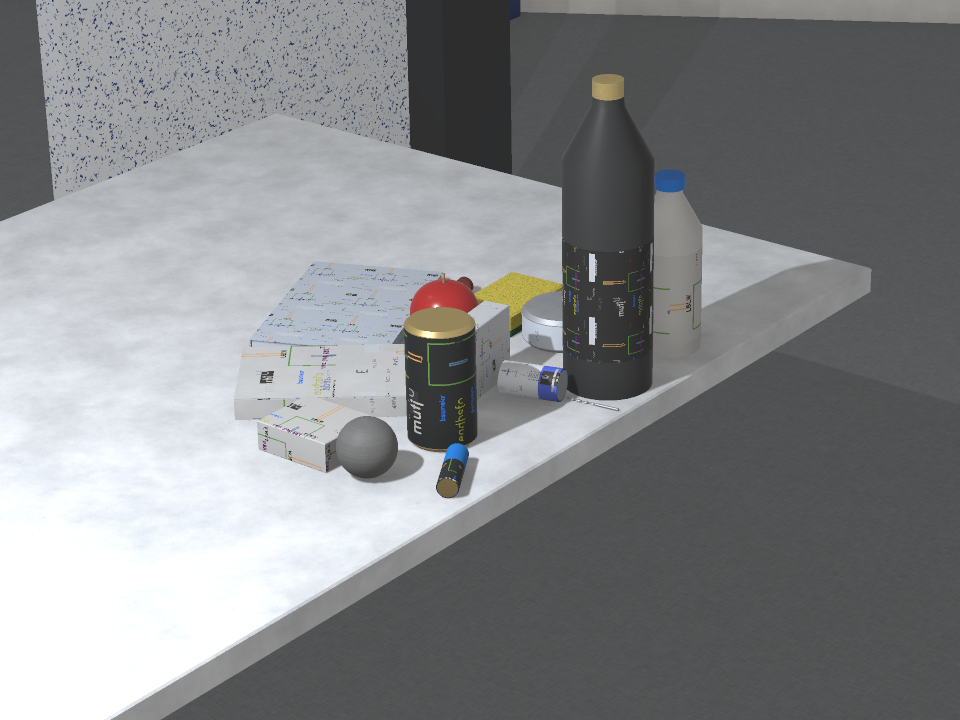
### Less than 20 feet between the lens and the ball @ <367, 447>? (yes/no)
Yes

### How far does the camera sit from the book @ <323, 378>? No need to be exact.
The distance from the camera to the book @ <323, 378> is 8 feet.

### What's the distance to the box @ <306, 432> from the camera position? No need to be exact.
Measured from the camera, the box @ <306, 432> is 8 feet away.

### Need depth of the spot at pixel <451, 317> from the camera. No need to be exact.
The camera's distance to the spot at pixel <451, 317> comes out to 8 feet.

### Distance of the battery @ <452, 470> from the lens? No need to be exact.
The camera is separated from the battery @ <452, 470> by 8 feet.

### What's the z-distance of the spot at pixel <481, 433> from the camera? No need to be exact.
The distance between the lens and the spot at pixel <481, 433> is 8 feet.

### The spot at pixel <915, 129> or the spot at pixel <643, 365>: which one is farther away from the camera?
Looking at the spot at pixel <915, 129> and the spot at pixel <643, 365>, the one further back is the spot at pixel <915, 129>.

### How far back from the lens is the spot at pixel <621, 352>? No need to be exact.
From the viewpoint of this photo, the spot at pixel <621, 352> is 8 feet away.

